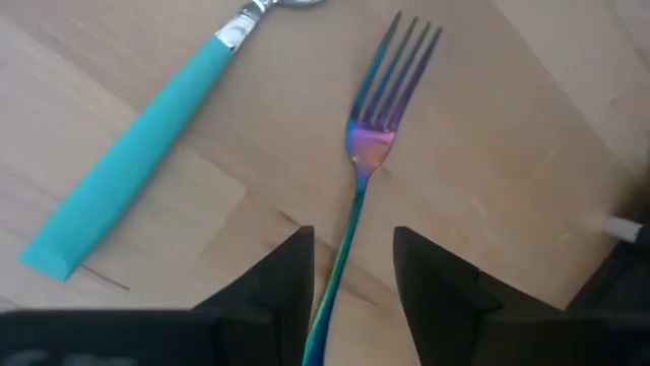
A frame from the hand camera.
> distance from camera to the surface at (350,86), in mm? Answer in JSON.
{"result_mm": 156}
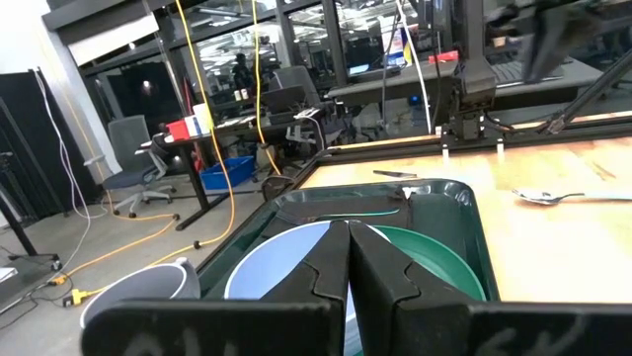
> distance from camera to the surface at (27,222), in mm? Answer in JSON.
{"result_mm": 3669}
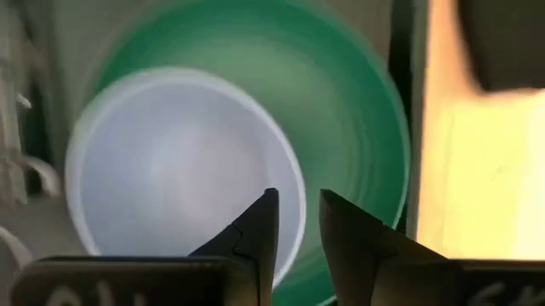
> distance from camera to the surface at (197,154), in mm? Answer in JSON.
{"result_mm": 210}
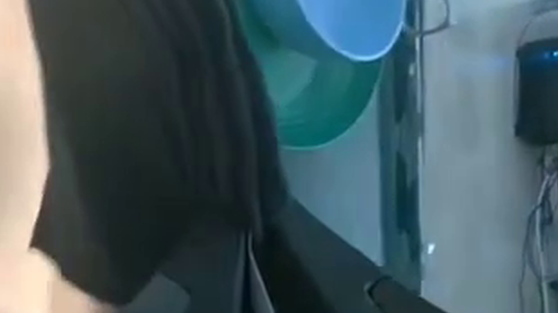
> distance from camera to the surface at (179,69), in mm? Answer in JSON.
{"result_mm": 117}
